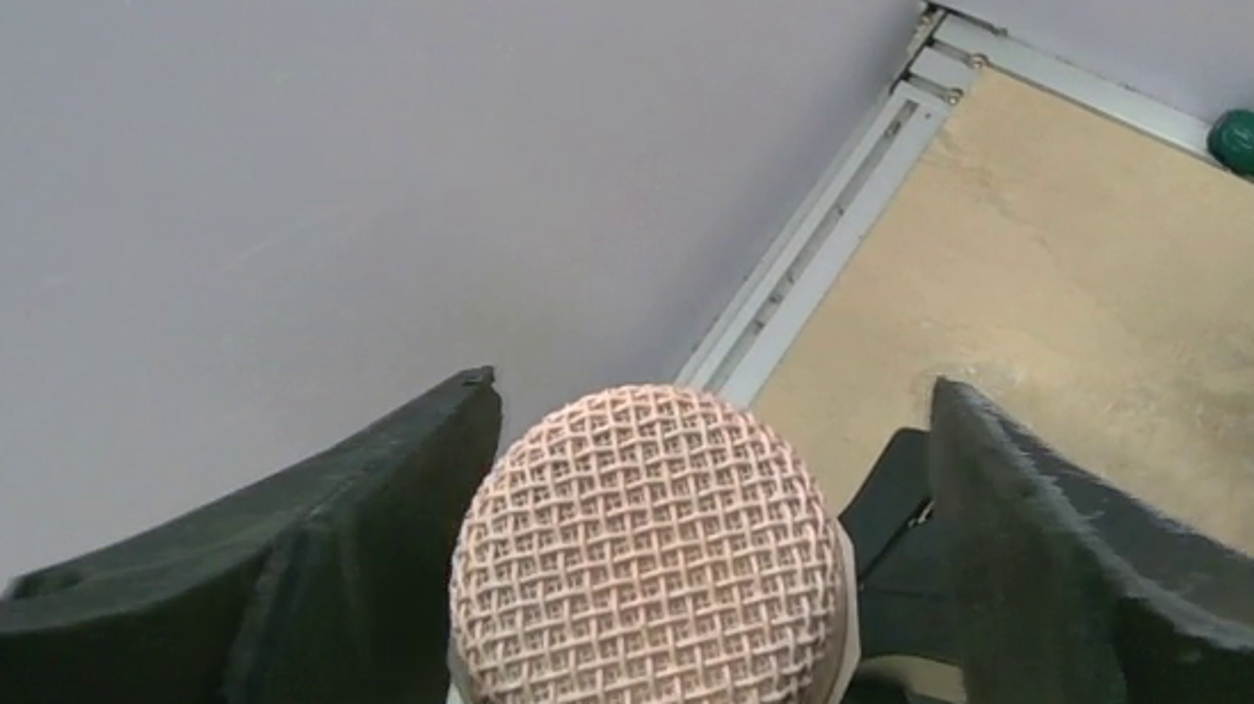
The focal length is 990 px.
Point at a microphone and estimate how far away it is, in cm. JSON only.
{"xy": [656, 643], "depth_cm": 9.1}
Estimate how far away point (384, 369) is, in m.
0.39
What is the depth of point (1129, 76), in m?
0.59
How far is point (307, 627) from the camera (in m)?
0.08
